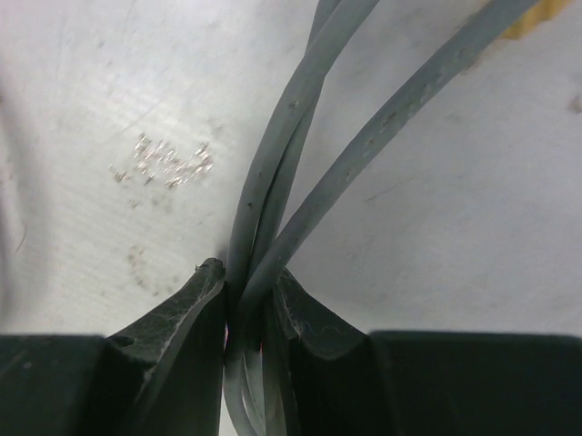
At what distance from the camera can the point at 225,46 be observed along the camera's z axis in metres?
0.116

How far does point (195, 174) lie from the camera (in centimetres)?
13.5

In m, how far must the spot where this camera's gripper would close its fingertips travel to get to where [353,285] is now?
0.042

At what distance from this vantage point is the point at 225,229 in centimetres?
14.5

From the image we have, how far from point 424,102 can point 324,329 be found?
7.4 cm

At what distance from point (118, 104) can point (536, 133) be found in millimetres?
129

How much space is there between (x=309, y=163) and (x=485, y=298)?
3.22 inches

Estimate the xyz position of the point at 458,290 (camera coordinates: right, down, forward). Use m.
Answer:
(0.060, 0.026, 0.149)

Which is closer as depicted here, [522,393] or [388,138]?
[522,393]

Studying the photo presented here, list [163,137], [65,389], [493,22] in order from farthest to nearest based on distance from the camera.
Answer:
[163,137] > [493,22] > [65,389]

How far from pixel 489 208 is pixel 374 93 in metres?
0.054

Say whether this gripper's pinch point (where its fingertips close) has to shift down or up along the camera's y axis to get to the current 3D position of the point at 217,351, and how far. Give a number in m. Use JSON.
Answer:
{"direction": "down", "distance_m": 0.019}

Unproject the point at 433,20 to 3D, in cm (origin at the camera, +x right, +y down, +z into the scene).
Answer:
(3.8, -5.3, 11.0)

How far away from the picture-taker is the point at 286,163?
11.6cm

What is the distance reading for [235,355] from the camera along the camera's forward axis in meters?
0.125

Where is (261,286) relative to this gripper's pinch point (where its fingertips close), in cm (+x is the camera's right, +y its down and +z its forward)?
(0.9, 0.3, -2.9)

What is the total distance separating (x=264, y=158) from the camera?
0.371ft

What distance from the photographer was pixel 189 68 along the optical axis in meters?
0.119

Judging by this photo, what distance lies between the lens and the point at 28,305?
0.171m

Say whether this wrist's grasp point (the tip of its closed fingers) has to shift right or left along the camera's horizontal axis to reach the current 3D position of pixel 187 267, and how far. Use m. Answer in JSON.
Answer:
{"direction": "left", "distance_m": 0.023}

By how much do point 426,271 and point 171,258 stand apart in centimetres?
9.6

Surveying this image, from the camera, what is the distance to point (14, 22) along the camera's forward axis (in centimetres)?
11.5

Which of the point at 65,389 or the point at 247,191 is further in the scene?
the point at 247,191

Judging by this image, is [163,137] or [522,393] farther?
[163,137]

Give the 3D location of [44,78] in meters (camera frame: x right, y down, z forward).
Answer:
(-0.082, -0.047, 0.123)

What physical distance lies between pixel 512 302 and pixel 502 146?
0.060 m

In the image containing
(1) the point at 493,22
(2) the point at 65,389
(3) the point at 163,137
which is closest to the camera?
(2) the point at 65,389
